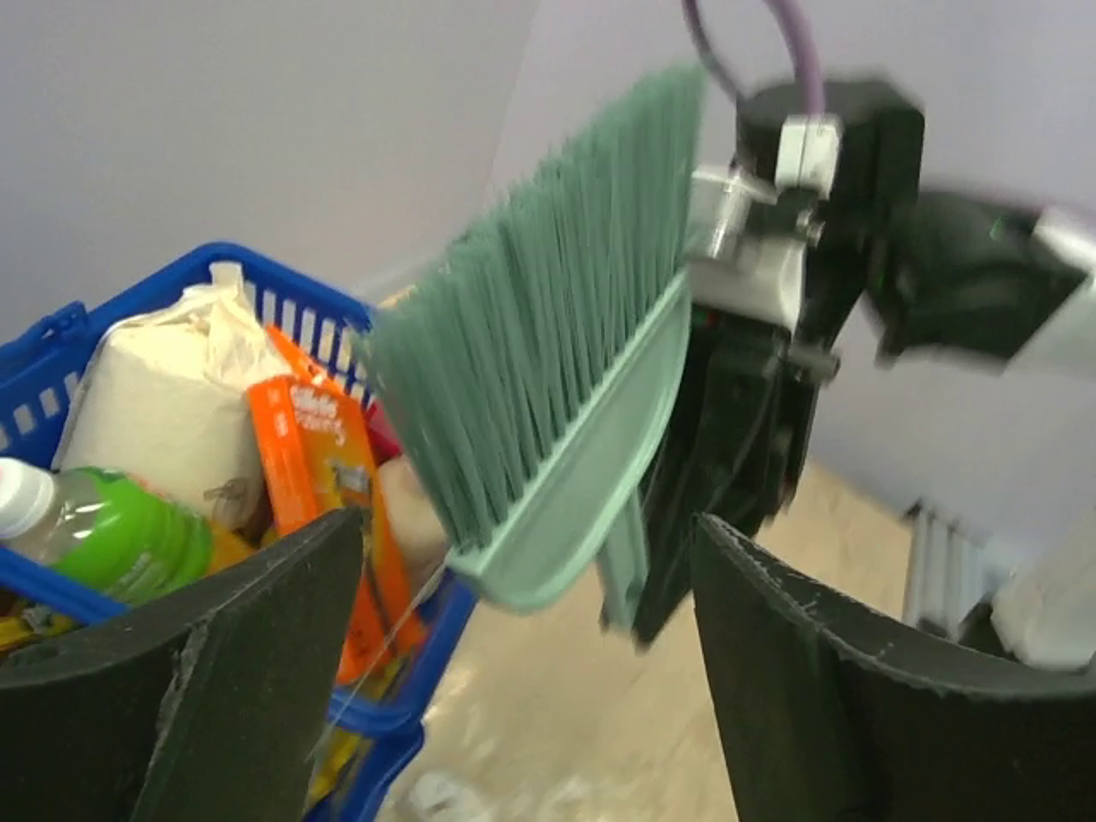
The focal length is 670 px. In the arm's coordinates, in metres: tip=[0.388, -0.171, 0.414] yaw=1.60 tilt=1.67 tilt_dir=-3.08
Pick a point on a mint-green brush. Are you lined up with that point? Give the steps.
Mint-green brush: at (526, 367)
Going straight down, the gripper lands at: (522, 526)
Error right in the picture ≈ -0.009 m
Error up in the picture ≈ 0.016 m
Picture right, in the arm's axes = (cos(yaw), sin(yaw)) = (cos(1.60), sin(1.60)) = (-0.029, 1.000)
Picture up, in the arm's axes = (-sin(yaw), cos(yaw)) = (-1.000, -0.029)
Move = error right × picture right + error up × picture up = -0.009 × (-0.029, 1.000) + 0.016 × (-1.000, -0.029) = (-0.016, -0.009) m
New position = tip + move = (0.388, -0.171) + (-0.016, -0.009) = (0.372, -0.180) m
Distance to move = √((-0.016)² + (-0.009)²) = 0.018 m
Lined up (within 0.02 m)? 0.018 < 0.02, so yes
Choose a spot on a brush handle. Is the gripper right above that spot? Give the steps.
Brush handle: at (622, 560)
Going straight down, the gripper lands at: (522, 526)
Error right in the picture ≈ 0.048 m
Error up in the picture ≈ 0.041 m (measured in the arm's xy plane; from this camera angle, the point appears below the landing spot)
Picture right, in the arm's axes = (cos(yaw), sin(yaw)) = (cos(1.60), sin(1.60)) = (-0.029, 1.000)
Picture up, in the arm's axes = (-sin(yaw), cos(yaw)) = (-1.000, -0.029)
Move = error right × picture right + error up × picture up = 0.048 × (-0.029, 1.000) + 0.041 × (-1.000, -0.029) = (-0.042, 0.047) m
New position = tip + move = (0.388, -0.171) + (-0.042, 0.047) = (0.346, -0.124) m
Distance to move = √((-0.042)² + 0.047²) = 0.063 m
Lined up (within 0.02 m)? 0.063 ≥ 0.02, so no
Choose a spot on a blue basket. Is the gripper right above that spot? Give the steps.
Blue basket: at (43, 363)
Going straight down, the gripper lands at: (522, 526)
Error right in the picture ≈ -0.234 m
Error up in the picture ≈ 0.201 m
Picture right, in the arm's axes = (cos(yaw), sin(yaw)) = (cos(1.60), sin(1.60)) = (-0.029, 1.000)
Picture up, in the arm's axes = (-sin(yaw), cos(yaw)) = (-1.000, -0.029)
Move = error right × picture right + error up × picture up = -0.234 × (-0.029, 1.000) + 0.201 × (-1.000, -0.029) = (-0.194, -0.240) m
New position = tip + move = (0.388, -0.171) + (-0.194, -0.240) = (0.194, -0.411) m
Distance to move = √((-0.194)² + (-0.240)²) = 0.309 m
Lined up (within 0.02 m)? 0.309 ≥ 0.02, so no
